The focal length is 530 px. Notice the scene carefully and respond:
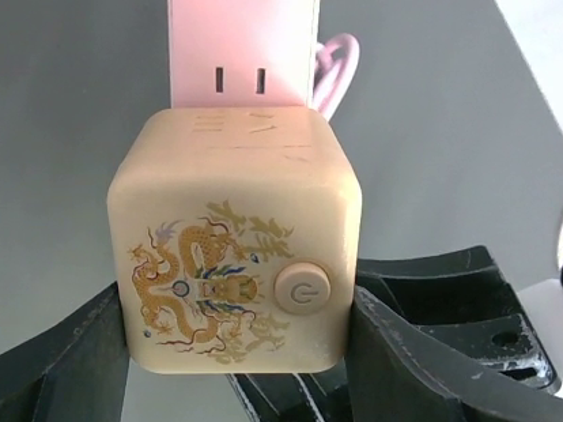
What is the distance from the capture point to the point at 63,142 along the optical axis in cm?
25.0

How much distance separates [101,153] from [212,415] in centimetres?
18.8

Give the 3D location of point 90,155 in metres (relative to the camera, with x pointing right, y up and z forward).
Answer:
(-0.096, 0.028, 0.260)

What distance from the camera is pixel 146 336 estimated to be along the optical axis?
123 millimetres

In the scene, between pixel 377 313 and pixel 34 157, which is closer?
pixel 377 313

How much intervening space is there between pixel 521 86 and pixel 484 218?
5.16 inches

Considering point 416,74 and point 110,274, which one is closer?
point 110,274

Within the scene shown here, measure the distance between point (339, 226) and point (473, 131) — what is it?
41.5cm

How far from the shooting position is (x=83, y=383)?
0.323 ft

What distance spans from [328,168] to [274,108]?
39mm

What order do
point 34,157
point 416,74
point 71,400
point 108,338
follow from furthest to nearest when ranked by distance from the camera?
point 416,74, point 34,157, point 108,338, point 71,400

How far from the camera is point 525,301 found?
0.219 metres

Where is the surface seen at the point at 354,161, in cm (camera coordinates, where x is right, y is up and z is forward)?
(5.2, 3.6, 39.3)

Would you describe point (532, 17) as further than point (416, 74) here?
Yes

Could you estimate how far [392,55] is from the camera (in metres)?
0.400

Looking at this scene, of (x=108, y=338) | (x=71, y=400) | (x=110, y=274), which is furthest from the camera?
(x=110, y=274)

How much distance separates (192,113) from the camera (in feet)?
0.475

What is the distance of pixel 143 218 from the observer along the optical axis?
0.366ft

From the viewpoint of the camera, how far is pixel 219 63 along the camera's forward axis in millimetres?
147

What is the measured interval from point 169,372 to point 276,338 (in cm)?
2.9

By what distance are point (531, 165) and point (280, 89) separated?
0.499 metres

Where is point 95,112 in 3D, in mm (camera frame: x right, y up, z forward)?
(-93, 49, 259)

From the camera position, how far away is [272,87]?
152 mm
